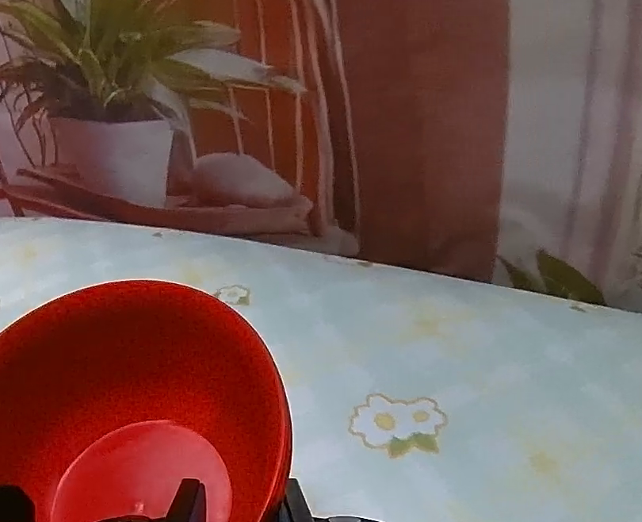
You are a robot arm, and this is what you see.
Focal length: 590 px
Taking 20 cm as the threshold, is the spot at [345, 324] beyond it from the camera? yep
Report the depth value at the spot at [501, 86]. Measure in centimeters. 36.3 cm
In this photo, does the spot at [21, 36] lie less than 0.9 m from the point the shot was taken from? yep
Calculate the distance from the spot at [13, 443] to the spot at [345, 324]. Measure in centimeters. 21.8 cm
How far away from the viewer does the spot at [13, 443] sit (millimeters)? 158 mm
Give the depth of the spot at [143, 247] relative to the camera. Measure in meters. 0.439 m
